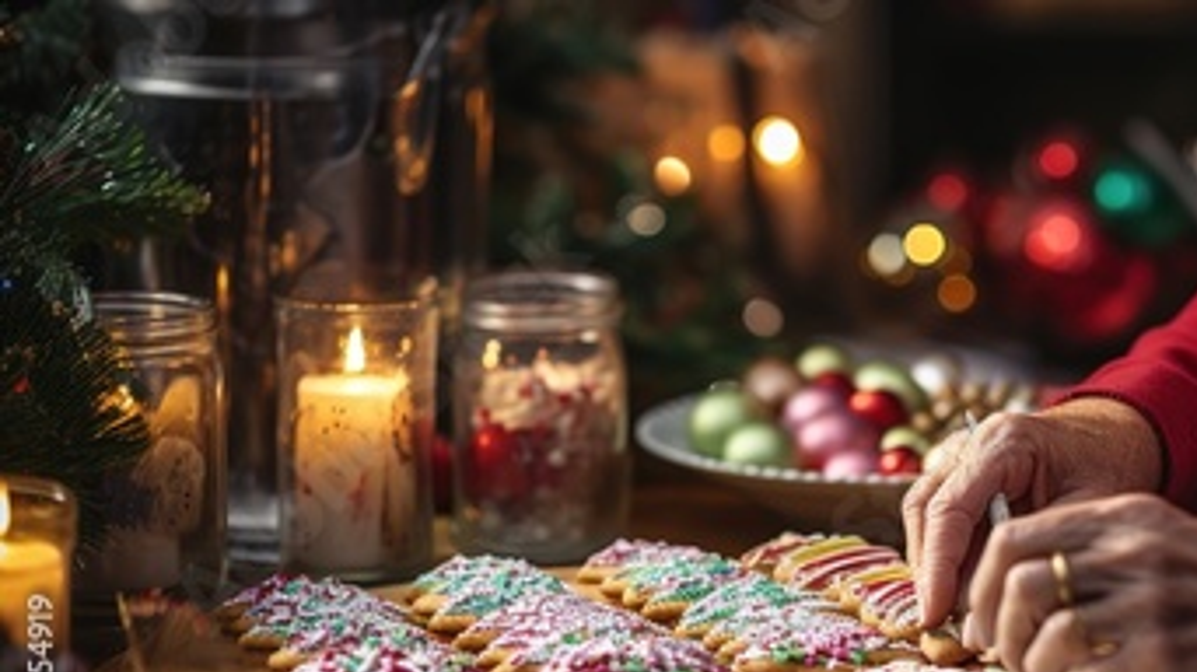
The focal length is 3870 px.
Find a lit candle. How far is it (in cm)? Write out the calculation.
Location: (351, 467)
Edge pixels: (348, 572), (358, 330)
Apparent size = √((358 − 348)² + (572 − 330)²) = 242 px
True size ≈ 9.6 cm
Depth = focal length × true size / apparent size = 3870 × 9.6 / 242 = 153.5 cm
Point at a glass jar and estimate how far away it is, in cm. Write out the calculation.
Location: (173, 456)
Edge pixels: (166, 292), (166, 589)
Apparent size = 589 − 292 = 297 px
True size ≈ 11.4 cm
Depth = focal length × true size / apparent size = 3870 × 11.4 / 297 = 148.5 cm
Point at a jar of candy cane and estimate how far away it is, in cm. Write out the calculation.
Location: (540, 414)
Edge pixels: (537, 561), (540, 271)
Apparent size = √((540 − 537)² + (561 − 271)²) = 290 px
True size ≈ 12.2 cm
Depth = focal length × true size / apparent size = 3870 × 12.2 / 290 = 162.8 cm
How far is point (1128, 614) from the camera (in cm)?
129.5
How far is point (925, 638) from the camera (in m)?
1.423
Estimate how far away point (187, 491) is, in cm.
149.1
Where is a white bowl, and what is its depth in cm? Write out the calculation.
Location: (785, 484)
Edge pixels: (635, 428), (904, 533)
Apparent size = √((904 − 635)² + (533 − 428)²) = 289 px
True size ≈ 12.3 cm
Depth = focal length × true size / apparent size = 3870 × 12.3 / 289 = 164.7 cm
